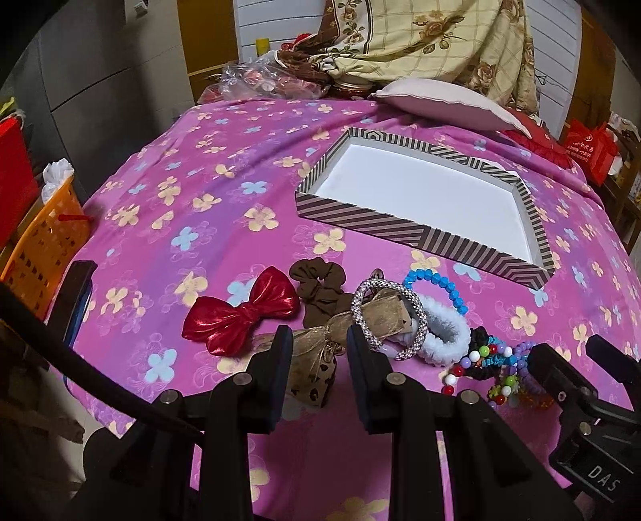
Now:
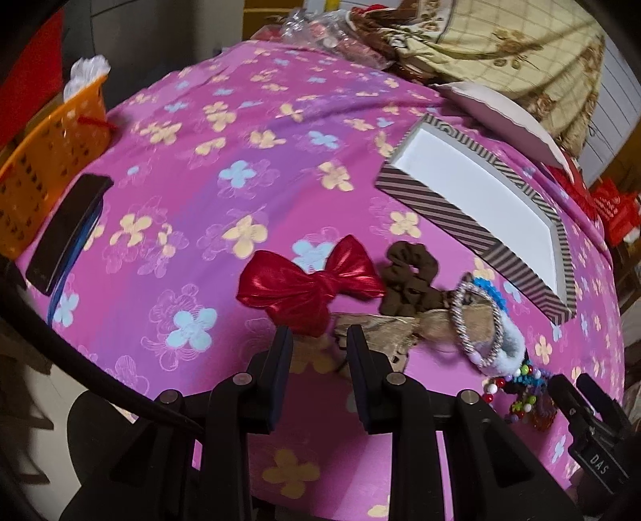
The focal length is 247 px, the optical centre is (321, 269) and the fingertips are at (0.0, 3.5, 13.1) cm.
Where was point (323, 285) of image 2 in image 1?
[243, 315]
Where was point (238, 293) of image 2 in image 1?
[182, 334]
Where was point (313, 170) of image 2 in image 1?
[240, 219]
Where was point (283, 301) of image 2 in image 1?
[215, 334]
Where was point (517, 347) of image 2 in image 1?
[457, 330]
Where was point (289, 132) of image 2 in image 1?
[224, 189]
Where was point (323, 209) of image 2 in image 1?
[251, 250]
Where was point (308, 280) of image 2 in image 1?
[233, 313]
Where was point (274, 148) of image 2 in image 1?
[212, 208]
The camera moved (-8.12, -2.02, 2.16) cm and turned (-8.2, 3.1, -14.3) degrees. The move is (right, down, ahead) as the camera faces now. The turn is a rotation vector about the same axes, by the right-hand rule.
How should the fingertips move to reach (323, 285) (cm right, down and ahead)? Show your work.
Same point in image 1: (243, 315)
Lens distortion: small
Corrected for the turn = (243, 315) rotated by (8.2, -3.1, 14.3) degrees = (224, 258)
Parallax in x = 224 - 323 = -99 px
Pixels from centre = 224 - 321 = -97 px
Depth = (focal length * move right - pixels from centre * move ahead) / parallax = (247 * (-8.12) - (-97) * 2.16) / (-99) = (-2005.64 - (-209.52)) / (-99) = -1796.12 / (-99) = 18.1 cm
Right of the camera = (x - centre x) * depth / focal length = (323 - 321) * 18.1 / 247 = 0.1 cm
Down from the camera = (y - centre y) * depth / focal length = (285 - 269) * 18.1 / 247 = 1.2 cm
From the fingertips = (right, down, depth) - fingertips = (0.1, 1.2, 18.1) - (0.0, 3.5, 13.1) = (0.1, -2.3, 5.0) cm
Between the fingers? no
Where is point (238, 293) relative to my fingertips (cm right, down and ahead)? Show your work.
Same point in image 1: (182, 334)
Lens distortion: too large to triangulate
Depth by eye ~ 16.2 cm
Right of the camera ~ -5.7 cm
Down from the camera ~ 1.7 cm
From the fingertips = (right, down, depth) - fingertips = (-5.7, 1.7, 16.2) - (0.0, 3.5, 13.1) = (-5.7, -1.8, 3.1) cm
Between the fingers? no
